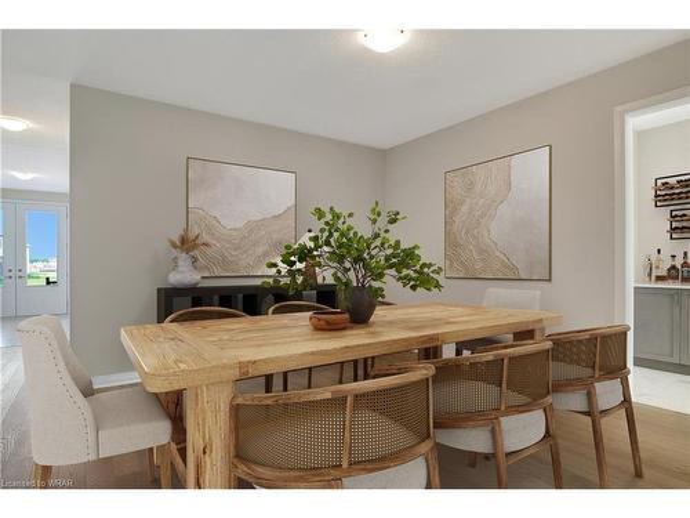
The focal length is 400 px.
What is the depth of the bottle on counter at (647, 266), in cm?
422.3
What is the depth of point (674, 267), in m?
3.980
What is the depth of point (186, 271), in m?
3.498
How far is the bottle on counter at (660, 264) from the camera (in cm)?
413.7
